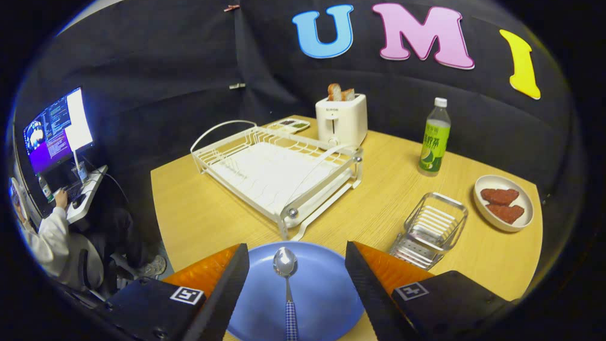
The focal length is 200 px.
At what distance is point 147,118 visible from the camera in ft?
2.415

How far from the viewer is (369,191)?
16.39 inches

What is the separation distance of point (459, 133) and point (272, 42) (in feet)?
3.268

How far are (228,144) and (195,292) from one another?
679 millimetres

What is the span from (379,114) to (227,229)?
2.262 feet

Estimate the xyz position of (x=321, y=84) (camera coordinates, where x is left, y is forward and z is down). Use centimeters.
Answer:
(-8.3, 80.5, -44.2)

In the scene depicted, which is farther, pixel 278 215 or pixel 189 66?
pixel 189 66

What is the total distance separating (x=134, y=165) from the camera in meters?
0.764

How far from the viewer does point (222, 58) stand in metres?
0.881

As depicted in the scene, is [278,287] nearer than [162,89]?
Yes

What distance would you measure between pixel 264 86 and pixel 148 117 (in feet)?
2.238

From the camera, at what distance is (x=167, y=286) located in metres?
0.060

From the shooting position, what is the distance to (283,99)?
1.018 meters

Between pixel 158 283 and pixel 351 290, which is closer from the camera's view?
pixel 158 283

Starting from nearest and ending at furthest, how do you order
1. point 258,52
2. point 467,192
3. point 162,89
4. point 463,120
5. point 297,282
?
point 297,282, point 467,192, point 463,120, point 162,89, point 258,52

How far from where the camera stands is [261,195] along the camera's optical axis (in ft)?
1.401

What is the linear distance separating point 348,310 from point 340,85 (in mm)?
837

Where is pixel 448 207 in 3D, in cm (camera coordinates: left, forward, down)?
(-29.7, 31.5, 8.8)

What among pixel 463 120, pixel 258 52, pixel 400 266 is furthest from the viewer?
pixel 258 52

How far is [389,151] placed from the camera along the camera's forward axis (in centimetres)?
56.3

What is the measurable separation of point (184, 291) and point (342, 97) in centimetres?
59.8

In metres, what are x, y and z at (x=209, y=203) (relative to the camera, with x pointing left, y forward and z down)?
(0.216, 0.416, 0.087)

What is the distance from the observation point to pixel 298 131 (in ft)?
2.474
